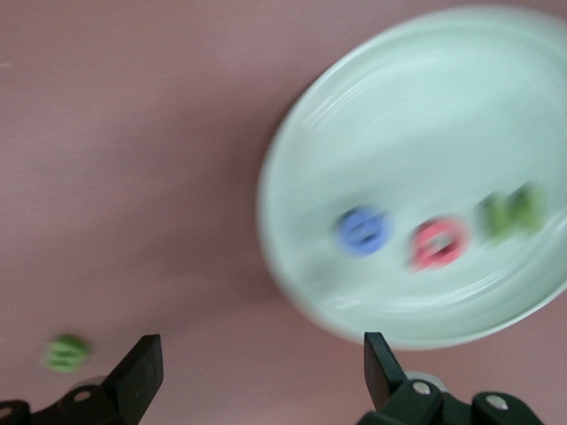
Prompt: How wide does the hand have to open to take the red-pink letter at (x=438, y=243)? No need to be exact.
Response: 0.04 m

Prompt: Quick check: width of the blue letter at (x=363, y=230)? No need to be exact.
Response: 0.03 m

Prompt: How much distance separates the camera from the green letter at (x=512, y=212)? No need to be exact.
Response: 0.21 m

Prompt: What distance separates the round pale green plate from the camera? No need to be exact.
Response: 0.22 m

